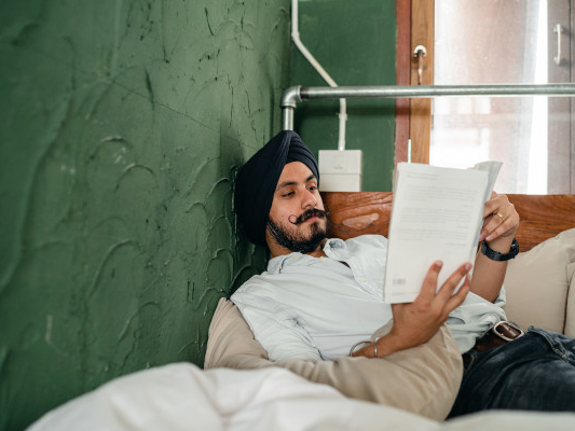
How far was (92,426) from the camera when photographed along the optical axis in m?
0.44

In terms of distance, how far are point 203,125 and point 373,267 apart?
0.60 m

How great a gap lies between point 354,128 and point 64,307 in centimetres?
152

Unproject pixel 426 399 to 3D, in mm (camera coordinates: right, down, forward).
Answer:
(235, 310, 728)

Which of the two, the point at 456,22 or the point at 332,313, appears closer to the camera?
the point at 332,313

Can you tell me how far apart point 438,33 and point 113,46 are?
164 cm

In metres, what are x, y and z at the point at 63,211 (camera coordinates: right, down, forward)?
(-0.31, -0.01, 0.61)

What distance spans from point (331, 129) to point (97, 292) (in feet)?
4.68

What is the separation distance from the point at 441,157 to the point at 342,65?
1.99ft

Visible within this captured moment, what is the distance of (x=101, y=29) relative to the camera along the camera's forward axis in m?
0.68

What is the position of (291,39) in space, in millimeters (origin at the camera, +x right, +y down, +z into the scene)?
(20, -784, 1929)

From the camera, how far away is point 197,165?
104 cm

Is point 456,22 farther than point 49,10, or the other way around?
point 456,22

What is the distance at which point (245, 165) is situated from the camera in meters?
1.31

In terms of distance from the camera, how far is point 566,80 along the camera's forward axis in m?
1.89

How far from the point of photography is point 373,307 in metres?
1.11

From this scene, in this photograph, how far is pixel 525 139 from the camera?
189 centimetres

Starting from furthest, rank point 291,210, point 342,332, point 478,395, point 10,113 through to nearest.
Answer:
point 291,210 → point 342,332 → point 478,395 → point 10,113

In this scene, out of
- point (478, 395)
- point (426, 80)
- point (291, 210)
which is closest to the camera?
point (478, 395)

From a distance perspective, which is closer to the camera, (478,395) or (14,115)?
(14,115)

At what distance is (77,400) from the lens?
0.49 m

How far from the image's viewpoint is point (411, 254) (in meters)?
0.75

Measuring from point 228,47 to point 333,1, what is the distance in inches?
37.1
